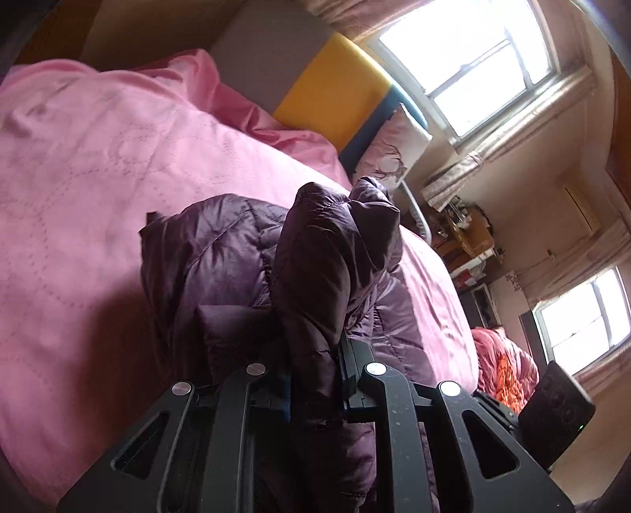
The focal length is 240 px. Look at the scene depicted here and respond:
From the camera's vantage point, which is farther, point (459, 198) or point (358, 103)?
point (459, 198)

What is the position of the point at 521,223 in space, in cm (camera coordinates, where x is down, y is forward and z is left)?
(-52.7, 235.3, -273.4)

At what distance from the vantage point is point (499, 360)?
3.474ft

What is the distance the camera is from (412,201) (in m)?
1.23

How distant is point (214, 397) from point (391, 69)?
5.195ft

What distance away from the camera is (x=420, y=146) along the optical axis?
1075 mm

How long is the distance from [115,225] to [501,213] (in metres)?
3.40

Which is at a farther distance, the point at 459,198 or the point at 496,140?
the point at 459,198

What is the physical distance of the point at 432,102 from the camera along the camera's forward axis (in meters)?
1.26

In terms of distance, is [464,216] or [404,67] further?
[464,216]

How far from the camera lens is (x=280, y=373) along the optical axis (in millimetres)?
78

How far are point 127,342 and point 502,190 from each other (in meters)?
3.04

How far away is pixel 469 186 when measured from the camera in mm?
1955

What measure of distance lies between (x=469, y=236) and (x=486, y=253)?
10.77 inches

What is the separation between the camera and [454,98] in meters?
1.25

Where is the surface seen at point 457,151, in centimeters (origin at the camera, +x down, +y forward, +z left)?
(-92.3, 161.3, -116.8)

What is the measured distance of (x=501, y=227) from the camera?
2.60m

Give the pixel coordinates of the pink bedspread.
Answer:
(98, 177)
